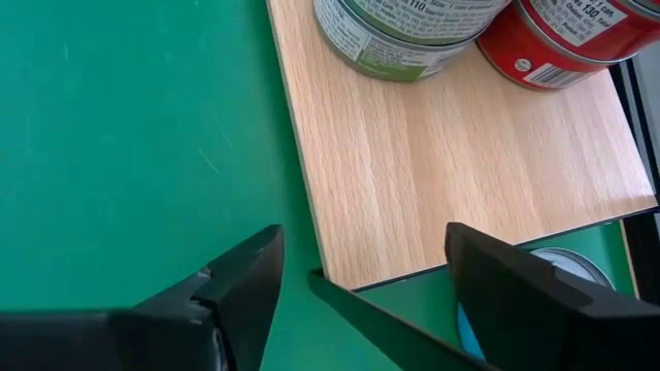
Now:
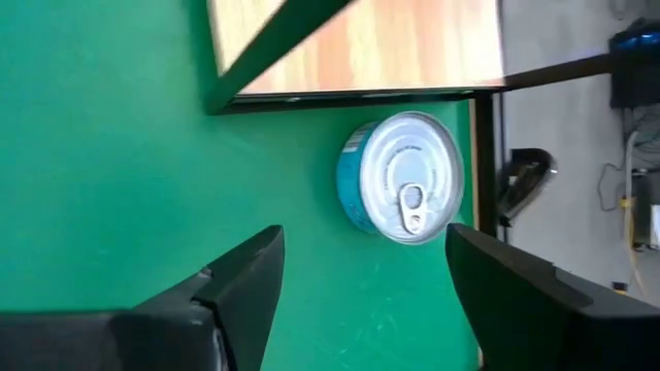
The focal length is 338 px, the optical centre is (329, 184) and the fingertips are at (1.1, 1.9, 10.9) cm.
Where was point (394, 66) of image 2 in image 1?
[508, 220]
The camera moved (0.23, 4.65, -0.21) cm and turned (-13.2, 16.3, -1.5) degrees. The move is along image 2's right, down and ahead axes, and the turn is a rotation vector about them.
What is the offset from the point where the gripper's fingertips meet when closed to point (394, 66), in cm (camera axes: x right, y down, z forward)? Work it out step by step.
In image 1: (508, 220)
Lens distortion: small
With the camera's turn undone = (508, 220) rotated by (13.2, -16.3, 1.5) degrees = (398, 145)
Shift in y = 145 − 66 = 79 px
Pixels from centre = 145 − 184 = -39 px
Depth = (focal length × move down − pixels from centre × move ahead) / shift = (338 × 4.65 − (-39) × (-0.21)) / 79 = (1571.7 − 8.19) / 79 = 1563.51 / 79 = 19.8 cm
Right of the camera = (x − centre x) × depth / focal length = (394 − 329) × 19.8 / 338 = 3.8 cm
Down from the camera = (y − centre y) × depth / focal length = (66 − 184) × 19.8 / 338 = -6.9 cm
From the fingertips = (right, down, depth) − fingertips = (3.8, -6.9, 19.8) − (1.1, 1.9, 10.9) = (2.7, -8.8, 8.9) cm
Is that point where the fingertips would close? no
